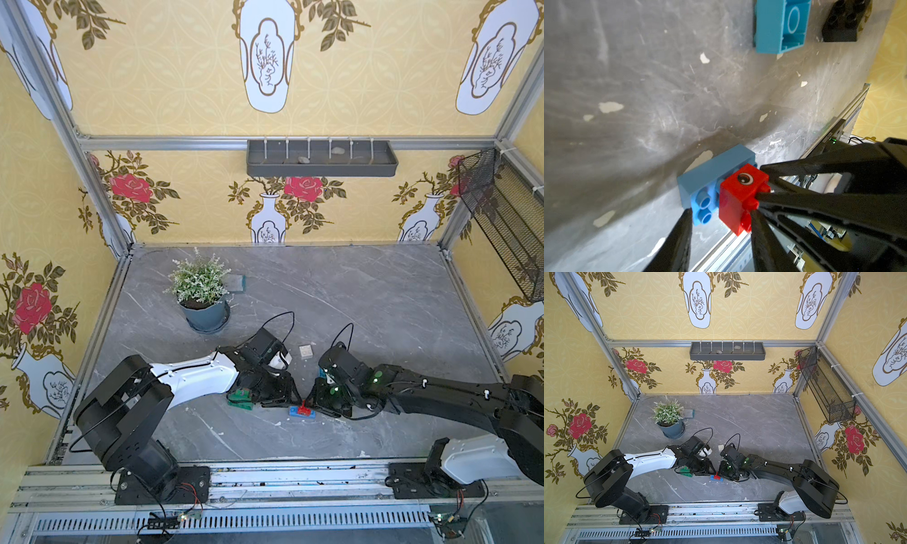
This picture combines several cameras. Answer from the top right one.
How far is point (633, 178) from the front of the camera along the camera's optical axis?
3.35 inches

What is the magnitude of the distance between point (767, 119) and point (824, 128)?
9.21 inches

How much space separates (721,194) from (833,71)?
25.8 cm

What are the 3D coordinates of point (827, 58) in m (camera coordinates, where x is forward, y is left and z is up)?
(0.209, -0.138, 0.098)

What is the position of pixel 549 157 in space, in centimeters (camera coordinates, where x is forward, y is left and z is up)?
(5.8, 7.1, -0.8)

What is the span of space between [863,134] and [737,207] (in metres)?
0.707

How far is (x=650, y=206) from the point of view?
10.0 centimetres

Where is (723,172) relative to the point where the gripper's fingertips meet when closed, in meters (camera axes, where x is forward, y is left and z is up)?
(0.015, -0.003, 0.023)

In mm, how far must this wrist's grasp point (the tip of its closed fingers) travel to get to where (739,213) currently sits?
13

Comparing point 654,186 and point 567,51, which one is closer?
point 567,51

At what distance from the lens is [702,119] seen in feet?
0.340

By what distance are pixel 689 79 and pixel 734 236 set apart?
20.0 cm

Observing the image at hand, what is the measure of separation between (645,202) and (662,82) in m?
0.072

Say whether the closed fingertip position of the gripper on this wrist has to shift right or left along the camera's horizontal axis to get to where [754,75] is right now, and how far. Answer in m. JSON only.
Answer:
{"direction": "right", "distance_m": 0.028}

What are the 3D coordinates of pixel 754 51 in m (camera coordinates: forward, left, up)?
(0.113, -0.021, 0.060)

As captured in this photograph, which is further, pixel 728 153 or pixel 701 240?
pixel 701 240

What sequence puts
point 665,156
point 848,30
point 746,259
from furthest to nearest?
1. point 746,259
2. point 848,30
3. point 665,156

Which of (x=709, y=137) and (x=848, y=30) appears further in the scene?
(x=848, y=30)

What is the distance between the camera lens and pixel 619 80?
0.065m

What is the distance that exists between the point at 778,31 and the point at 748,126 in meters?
0.072

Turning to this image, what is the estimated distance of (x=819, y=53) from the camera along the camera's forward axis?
187mm

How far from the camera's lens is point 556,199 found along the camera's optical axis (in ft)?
0.212

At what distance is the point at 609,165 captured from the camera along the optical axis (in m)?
0.074

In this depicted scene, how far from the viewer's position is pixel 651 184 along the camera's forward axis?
9.5cm

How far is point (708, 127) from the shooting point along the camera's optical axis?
0.110 metres

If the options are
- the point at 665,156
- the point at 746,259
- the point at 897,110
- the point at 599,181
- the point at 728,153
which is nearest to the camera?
the point at 599,181

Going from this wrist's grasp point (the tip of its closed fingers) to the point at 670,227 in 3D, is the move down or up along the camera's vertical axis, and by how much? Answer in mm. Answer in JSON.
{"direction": "down", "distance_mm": 21}
